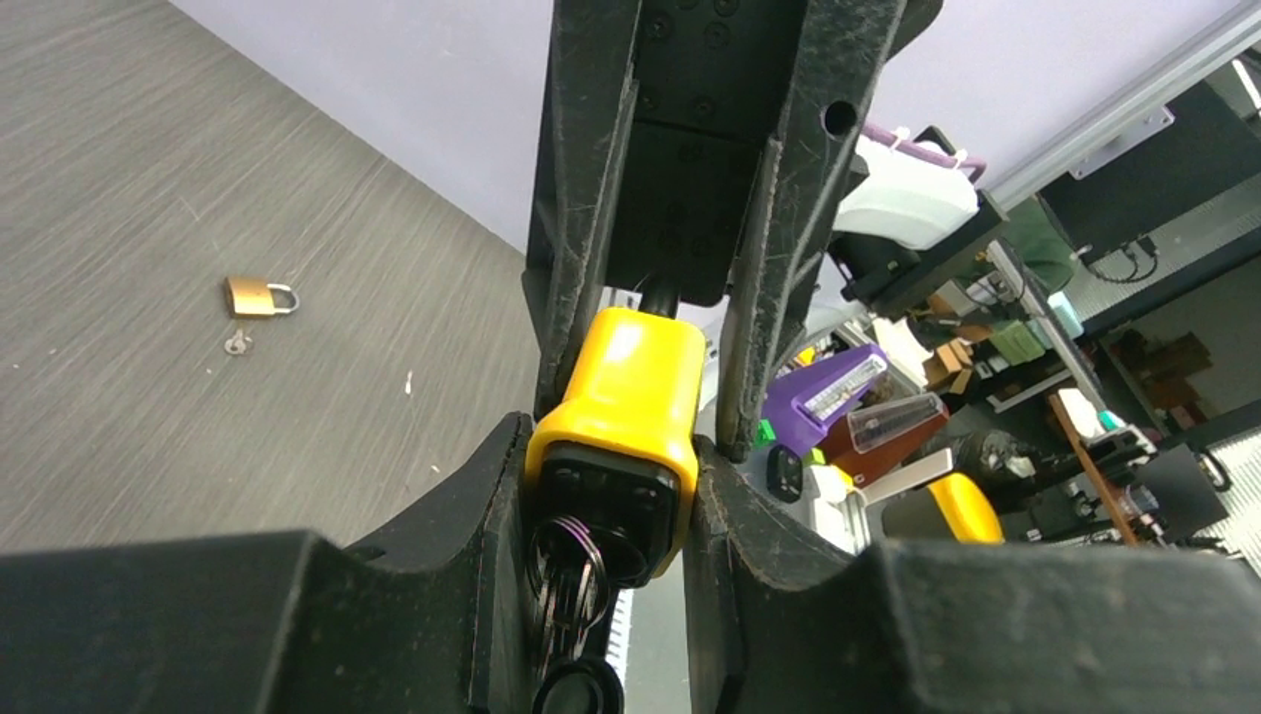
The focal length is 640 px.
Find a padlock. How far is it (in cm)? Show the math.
Location: (252, 293)
Opposite edges: (226, 297), (298, 297)
Apparent size = 298 - 226 = 72 px
Actual size: about 5.9 cm
Depth = focal length * actual size / apparent size = 640 * 5.9 / 72 = 52.4 cm
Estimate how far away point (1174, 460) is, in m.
2.365
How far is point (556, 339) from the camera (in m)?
0.134
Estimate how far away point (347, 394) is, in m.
0.562
